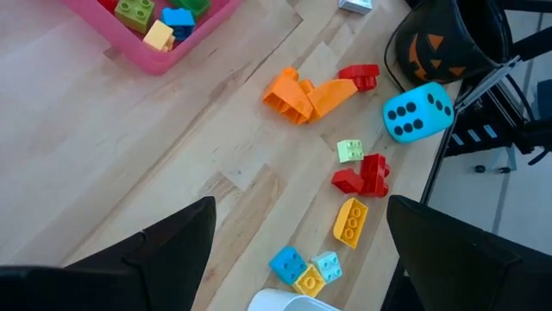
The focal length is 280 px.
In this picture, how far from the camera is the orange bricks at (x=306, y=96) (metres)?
0.384 m
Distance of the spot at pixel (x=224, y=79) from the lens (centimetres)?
36.3 cm
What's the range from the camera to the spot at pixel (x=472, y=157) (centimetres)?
220.2 cm
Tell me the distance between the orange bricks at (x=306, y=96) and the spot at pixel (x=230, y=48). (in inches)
4.8 in
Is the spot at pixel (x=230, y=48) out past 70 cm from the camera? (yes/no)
No
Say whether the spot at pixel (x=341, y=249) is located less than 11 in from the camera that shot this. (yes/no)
No
